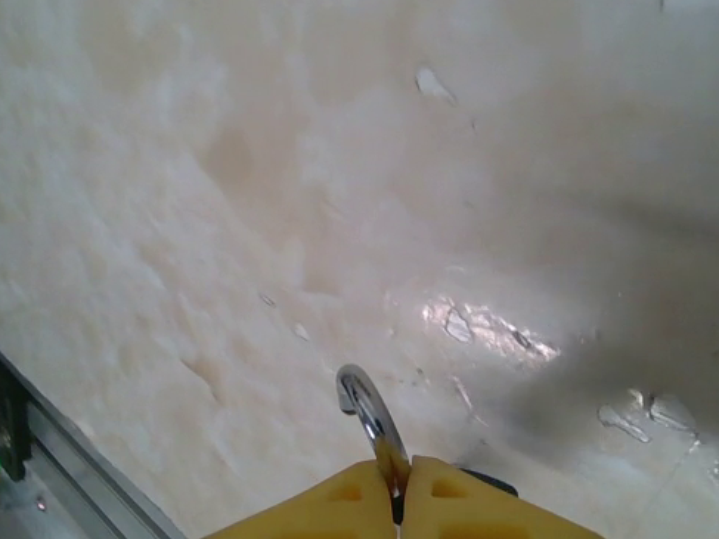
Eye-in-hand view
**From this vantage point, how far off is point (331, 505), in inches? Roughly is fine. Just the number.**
3

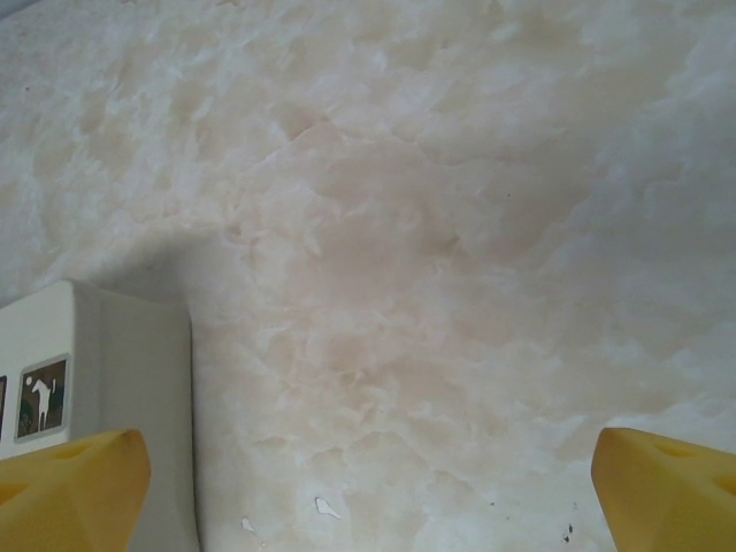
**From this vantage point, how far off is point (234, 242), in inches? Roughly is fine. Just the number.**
12

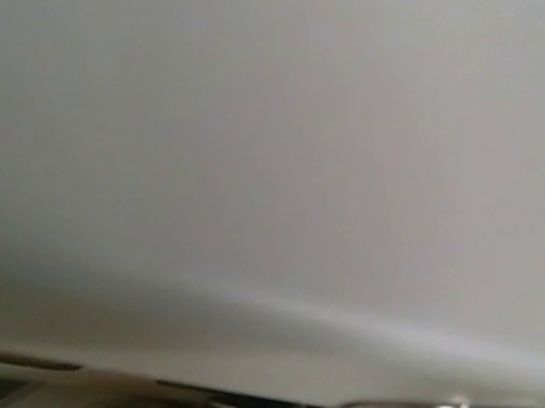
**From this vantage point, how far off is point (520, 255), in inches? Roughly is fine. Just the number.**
2

